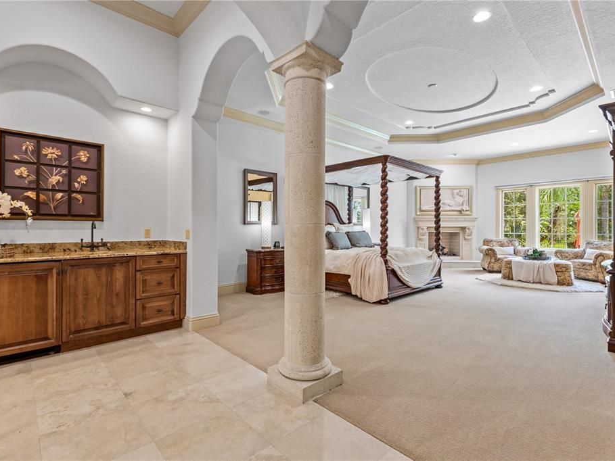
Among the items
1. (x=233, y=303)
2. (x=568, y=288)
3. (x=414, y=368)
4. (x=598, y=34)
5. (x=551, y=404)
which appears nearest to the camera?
(x=551, y=404)

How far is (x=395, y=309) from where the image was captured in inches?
180

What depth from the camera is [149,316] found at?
3.44 m

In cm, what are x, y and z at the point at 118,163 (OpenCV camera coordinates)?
(-219, -77, 370)

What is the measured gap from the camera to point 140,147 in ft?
12.6

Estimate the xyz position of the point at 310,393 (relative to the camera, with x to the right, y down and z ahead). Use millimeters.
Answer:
(16, 1092, 2141)

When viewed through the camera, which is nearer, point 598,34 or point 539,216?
point 598,34

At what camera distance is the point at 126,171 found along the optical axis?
375 cm

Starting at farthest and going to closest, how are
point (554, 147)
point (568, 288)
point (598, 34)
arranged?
1. point (554, 147)
2. point (568, 288)
3. point (598, 34)

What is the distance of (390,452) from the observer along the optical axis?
1643 mm

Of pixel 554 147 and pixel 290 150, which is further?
pixel 554 147

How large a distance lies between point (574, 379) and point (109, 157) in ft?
16.0

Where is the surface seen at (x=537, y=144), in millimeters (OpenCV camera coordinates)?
(5509, -2069, 7690)

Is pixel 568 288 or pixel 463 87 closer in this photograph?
pixel 463 87

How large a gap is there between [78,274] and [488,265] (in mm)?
8493

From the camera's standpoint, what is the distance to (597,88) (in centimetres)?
467

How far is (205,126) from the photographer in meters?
3.68

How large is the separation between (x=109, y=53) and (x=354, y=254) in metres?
4.20

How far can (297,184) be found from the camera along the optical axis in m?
2.22

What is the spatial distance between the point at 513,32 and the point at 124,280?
4.97 m

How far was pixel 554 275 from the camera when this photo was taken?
20.5ft

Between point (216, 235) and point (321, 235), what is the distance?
1.91 m

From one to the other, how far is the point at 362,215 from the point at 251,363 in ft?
19.6
